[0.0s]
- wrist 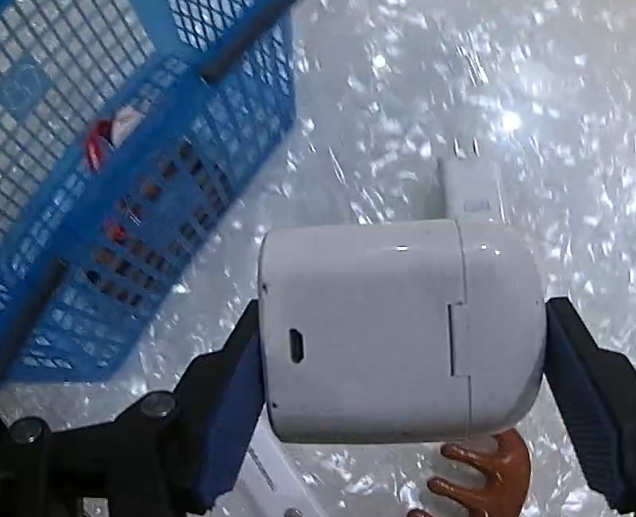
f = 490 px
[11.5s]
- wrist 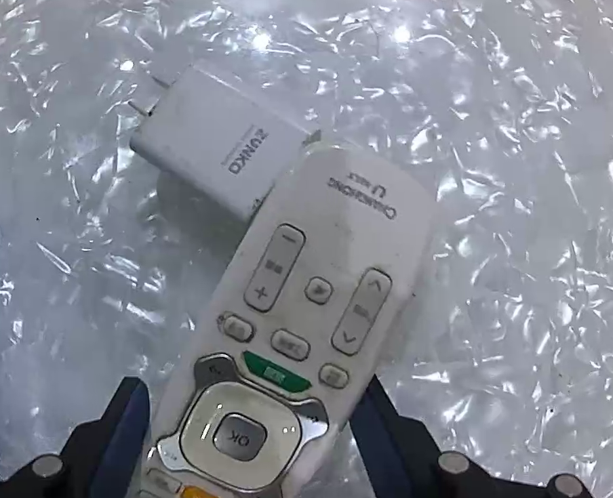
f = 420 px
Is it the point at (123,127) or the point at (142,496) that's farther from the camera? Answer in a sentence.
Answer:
Depth comparison of the point at (123,127) and the point at (142,496): the farther is the point at (123,127).
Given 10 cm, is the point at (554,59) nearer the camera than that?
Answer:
No.
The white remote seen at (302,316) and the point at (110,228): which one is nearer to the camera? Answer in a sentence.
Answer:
Between the point at (110,228) and the white remote seen at (302,316), the nearer to the camera turns out to be the white remote seen at (302,316).
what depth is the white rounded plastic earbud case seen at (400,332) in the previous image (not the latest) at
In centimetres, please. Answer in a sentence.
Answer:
The camera sees the white rounded plastic earbud case seen at (400,332) in the previous image (not the latest) at a depth of 9.6 cm.
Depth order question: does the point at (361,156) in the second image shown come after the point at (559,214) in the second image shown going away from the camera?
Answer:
No.
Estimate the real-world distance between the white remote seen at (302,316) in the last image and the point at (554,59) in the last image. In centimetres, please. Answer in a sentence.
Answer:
Between the white remote seen at (302,316) in the last image and the point at (554,59) in the last image, the distance is 26.6 cm.
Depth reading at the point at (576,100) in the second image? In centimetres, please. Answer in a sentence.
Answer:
Relative to the camera, the point at (576,100) in the second image sits at a depth of 22.8 cm.
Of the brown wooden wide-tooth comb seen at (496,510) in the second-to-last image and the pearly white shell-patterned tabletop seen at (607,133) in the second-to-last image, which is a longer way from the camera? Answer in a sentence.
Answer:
When the brown wooden wide-tooth comb seen at (496,510) in the second-to-last image and the pearly white shell-patterned tabletop seen at (607,133) in the second-to-last image are compared by camera distance, the farther is the pearly white shell-patterned tabletop.
